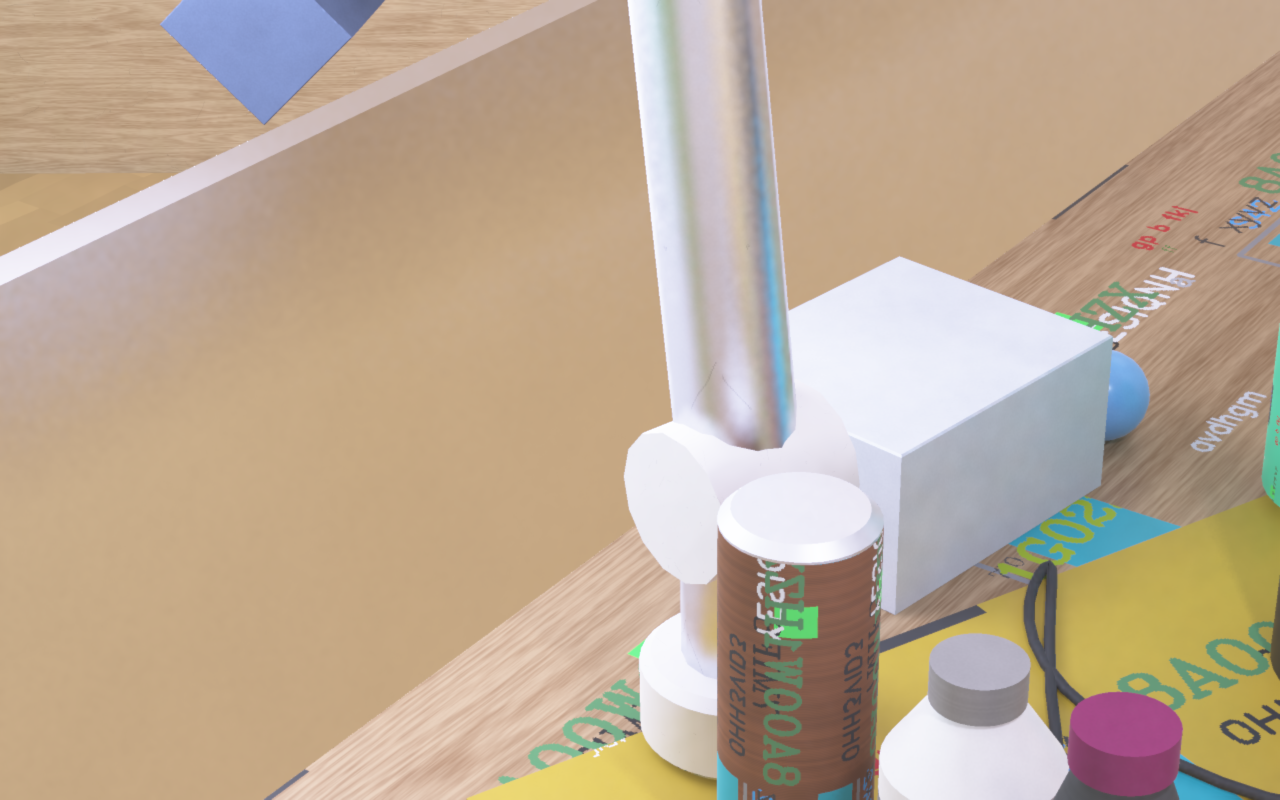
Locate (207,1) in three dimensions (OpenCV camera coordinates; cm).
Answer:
(-17.2, -15.9, 101.9)

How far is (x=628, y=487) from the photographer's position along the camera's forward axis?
0.888 metres

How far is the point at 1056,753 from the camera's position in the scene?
77.2cm

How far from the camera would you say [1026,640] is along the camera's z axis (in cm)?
98.4

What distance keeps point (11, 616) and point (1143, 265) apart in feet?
1.900

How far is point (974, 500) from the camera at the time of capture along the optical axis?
1016 mm

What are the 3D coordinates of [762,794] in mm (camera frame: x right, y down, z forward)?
(40, 129, 838)

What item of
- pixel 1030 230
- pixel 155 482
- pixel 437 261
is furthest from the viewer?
pixel 1030 230

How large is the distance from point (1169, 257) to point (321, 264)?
430 mm

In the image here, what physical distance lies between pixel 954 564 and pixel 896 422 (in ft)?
0.230

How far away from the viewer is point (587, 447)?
1386mm

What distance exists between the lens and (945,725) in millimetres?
761

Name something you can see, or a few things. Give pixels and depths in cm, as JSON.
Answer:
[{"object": "box", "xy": [955, 413], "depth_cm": 99.6}]

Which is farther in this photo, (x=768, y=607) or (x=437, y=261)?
(x=437, y=261)

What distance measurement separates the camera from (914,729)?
77.0 cm

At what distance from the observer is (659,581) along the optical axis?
102.6 cm

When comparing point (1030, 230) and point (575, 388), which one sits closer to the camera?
point (575, 388)

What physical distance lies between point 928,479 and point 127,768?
15.65 inches
